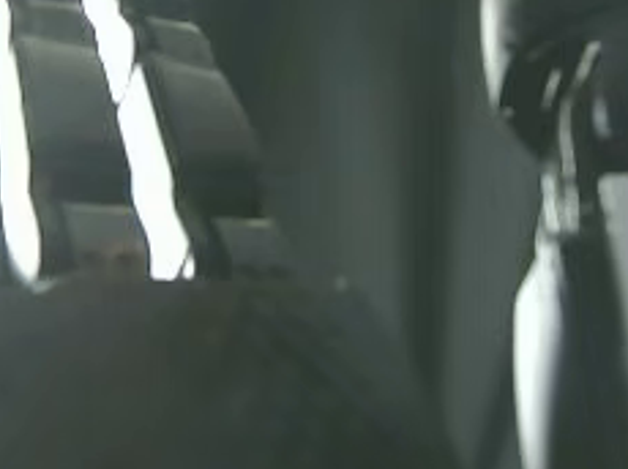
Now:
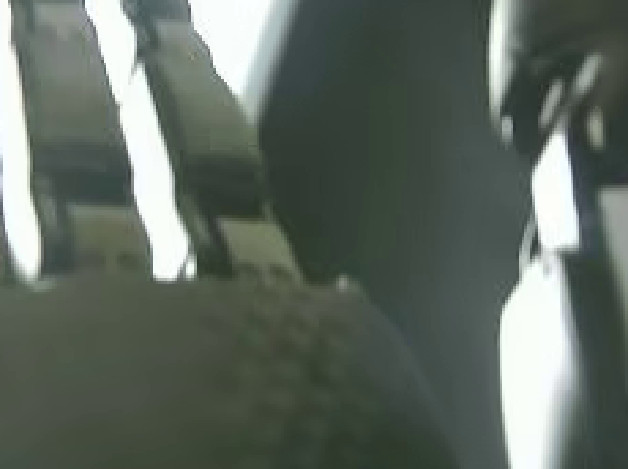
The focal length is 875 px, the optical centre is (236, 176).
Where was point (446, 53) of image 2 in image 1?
[305, 0]
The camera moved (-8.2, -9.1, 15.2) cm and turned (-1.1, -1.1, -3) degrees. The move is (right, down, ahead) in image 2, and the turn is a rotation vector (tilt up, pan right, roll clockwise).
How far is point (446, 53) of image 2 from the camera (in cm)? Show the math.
Same point in image 1: (305, 0)
Lens distortion: small
Without the rotation = (305, 0) rotated by (1.1, 1.1, 3) degrees = (332, -14)
Shift in x = 332 − 446 = -114 px
Pixels from centre = 332 − 236 = 96 px
Depth = (focal length × move right − pixels from centre × move ahead) ÷ shift = (875 × (-8.2) − 96 × 15.2) ÷ (-114) = (-7175 − 1459.2) ÷ (-114) = -8634.2 ÷ (-114) = 75.7 cm
